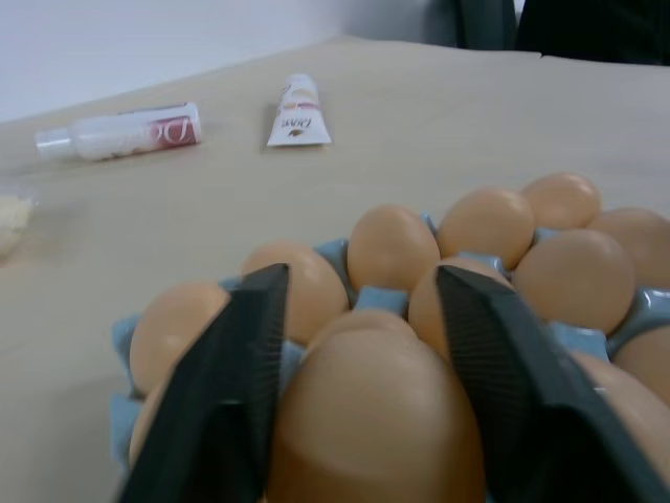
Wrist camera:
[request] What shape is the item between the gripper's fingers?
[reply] It is a rounded oval.
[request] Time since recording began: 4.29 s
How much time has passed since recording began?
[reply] 4.29 seconds have passed since recording began.
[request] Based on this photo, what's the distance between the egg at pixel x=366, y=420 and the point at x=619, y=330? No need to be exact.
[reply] About 12 centimeters apart.
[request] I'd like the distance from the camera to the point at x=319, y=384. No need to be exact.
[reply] Approximately 7 centimeters.
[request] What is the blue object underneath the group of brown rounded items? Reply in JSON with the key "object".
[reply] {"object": "egg tray"}
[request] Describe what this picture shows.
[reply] A dark two-fingered gripper is around a brown egg above a blue tray of eggs on a pale table, with a white tube and a white bottle lying behind.
